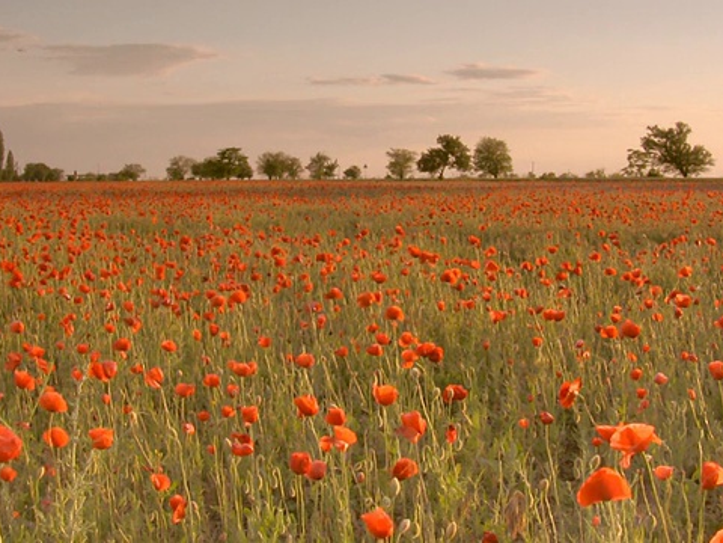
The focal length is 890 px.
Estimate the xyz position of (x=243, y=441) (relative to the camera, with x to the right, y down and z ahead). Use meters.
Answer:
(-0.38, 0.54, 2.85)

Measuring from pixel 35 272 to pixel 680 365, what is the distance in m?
5.96

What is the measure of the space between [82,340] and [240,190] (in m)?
23.5

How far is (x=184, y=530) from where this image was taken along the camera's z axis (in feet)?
9.60

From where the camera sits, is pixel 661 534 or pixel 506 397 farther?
pixel 506 397

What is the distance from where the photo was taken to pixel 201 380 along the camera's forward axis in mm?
4913

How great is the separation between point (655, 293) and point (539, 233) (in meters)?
5.91

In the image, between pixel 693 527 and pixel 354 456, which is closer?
pixel 693 527

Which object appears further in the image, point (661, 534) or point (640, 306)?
point (640, 306)

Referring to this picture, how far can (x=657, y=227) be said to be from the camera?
11706mm

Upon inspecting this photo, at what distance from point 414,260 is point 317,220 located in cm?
612

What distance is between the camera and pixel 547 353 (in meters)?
4.96

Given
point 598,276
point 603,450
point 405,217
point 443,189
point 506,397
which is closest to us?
point 603,450

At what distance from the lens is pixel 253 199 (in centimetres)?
2028

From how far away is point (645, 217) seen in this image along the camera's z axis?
12523 millimetres

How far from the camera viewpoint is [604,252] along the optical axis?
30.9ft

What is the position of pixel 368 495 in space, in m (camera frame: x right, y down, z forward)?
(0.02, 0.79, 3.15)

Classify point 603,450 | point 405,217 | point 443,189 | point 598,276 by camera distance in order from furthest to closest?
point 443,189 → point 405,217 → point 598,276 → point 603,450

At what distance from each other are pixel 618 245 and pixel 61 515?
7853 mm

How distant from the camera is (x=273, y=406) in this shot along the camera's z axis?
4305 mm

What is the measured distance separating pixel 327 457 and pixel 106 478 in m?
0.84

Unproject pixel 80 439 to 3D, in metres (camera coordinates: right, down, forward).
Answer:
(-1.16, 0.69, 3.70)

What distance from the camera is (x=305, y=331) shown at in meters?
5.82
